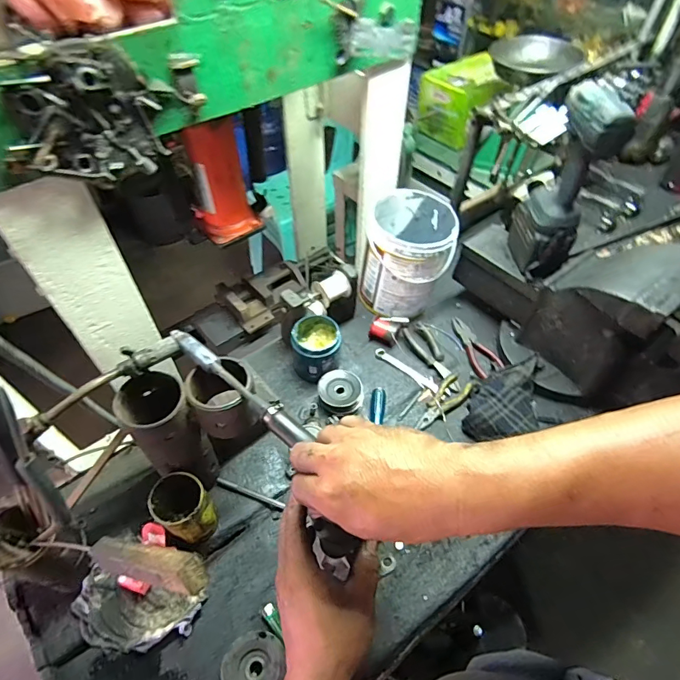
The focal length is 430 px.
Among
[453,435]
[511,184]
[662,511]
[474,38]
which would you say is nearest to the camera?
[662,511]

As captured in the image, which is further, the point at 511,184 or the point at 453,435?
the point at 511,184

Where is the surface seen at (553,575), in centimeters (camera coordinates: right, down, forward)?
(74.1, 82.6, 142.4)

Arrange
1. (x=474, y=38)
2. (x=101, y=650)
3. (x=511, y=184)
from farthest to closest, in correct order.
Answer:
(x=474, y=38) > (x=511, y=184) > (x=101, y=650)

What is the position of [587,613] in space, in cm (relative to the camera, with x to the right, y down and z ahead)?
(83.6, 93.0, 137.0)

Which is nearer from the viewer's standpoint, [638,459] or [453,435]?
[638,459]

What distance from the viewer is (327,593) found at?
34.9 centimetres

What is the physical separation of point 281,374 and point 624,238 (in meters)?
0.970

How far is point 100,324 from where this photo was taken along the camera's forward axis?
2.570 feet

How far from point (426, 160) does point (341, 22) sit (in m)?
0.923

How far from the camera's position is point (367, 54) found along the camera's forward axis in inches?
30.08

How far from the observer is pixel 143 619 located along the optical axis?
0.581m

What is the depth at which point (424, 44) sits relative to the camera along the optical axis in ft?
6.346

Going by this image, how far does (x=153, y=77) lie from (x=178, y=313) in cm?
205.3

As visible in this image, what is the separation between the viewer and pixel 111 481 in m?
0.696

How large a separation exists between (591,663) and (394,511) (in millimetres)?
1598

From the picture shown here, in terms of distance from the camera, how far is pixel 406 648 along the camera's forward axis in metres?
0.587

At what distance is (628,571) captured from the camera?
1332 mm

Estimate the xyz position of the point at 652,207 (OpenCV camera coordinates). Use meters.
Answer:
(0.867, -0.355, 1.242)

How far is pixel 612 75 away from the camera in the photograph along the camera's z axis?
1066mm

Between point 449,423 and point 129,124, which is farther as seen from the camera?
point 449,423

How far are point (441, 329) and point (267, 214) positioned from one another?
2.378 ft

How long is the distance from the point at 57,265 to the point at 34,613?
517 millimetres
